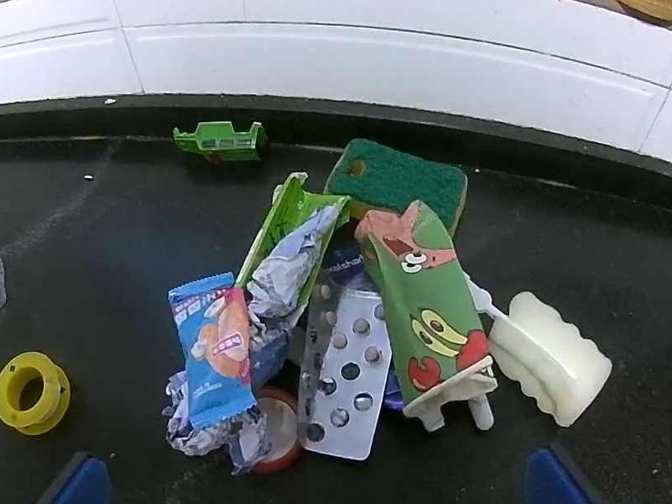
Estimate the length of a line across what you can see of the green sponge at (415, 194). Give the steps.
Actual size ~ 10.1 cm
Edge pixels: (332, 169), (462, 209)
Size in the image = sqrt((462 - 332)**2 + (209 - 169)**2) = 136 px
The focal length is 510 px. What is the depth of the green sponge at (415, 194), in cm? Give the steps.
Distance = focal length * actual size / size in the image = 510 * 10.1 / 136 = 37.9 cm
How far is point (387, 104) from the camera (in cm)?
38.8
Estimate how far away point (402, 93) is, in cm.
37.6
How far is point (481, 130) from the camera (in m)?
0.374
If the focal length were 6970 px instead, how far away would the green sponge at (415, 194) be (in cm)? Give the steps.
Distance = focal length * actual size / size in the image = 6970 * 10.1 / 136 = 517.6 cm
